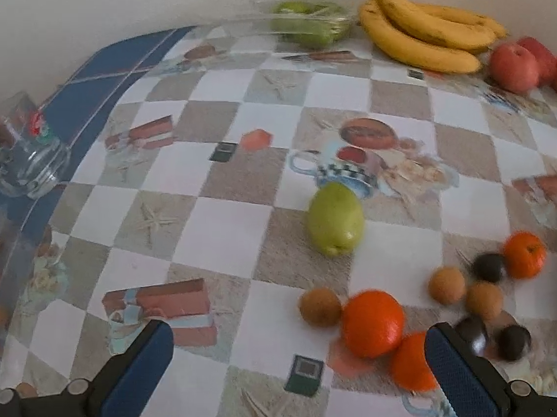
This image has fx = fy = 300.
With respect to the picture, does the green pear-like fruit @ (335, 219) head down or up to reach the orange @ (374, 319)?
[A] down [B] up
[A] down
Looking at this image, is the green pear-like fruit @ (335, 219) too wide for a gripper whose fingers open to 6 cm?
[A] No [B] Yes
[A] No
